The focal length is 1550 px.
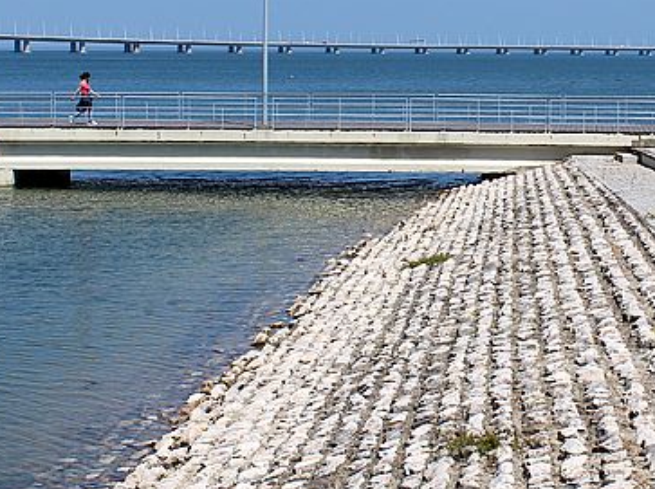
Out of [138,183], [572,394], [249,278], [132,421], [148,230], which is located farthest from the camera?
[138,183]

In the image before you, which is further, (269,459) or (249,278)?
(249,278)

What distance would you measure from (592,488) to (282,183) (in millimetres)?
40187

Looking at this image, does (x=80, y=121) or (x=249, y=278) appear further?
(x=80, y=121)

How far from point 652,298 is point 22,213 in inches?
1029

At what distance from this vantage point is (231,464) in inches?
488

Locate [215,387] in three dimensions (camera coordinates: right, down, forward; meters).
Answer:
(-1.19, 1.53, 17.08)

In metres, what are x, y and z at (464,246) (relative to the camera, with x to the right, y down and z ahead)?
(2.33, 0.04, 26.37)

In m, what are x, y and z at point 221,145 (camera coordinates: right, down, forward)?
(-3.05, -2.87, 45.40)

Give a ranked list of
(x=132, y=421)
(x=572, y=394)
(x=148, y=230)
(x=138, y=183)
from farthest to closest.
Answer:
(x=138, y=183), (x=148, y=230), (x=132, y=421), (x=572, y=394)

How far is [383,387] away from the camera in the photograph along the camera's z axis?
586 inches

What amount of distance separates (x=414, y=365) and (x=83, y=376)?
4.59 m

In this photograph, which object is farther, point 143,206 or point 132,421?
point 143,206

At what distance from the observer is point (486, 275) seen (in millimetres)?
21399

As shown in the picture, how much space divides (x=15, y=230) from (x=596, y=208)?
14.4m

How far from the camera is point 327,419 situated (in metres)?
13.8

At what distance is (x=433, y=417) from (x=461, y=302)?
670 cm

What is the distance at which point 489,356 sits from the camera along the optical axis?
15.0 metres

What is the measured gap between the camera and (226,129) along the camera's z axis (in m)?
45.6

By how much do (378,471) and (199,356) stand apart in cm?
874

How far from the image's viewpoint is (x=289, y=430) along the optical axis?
13.6m

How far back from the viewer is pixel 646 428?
10508 millimetres

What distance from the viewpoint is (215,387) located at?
17.1m
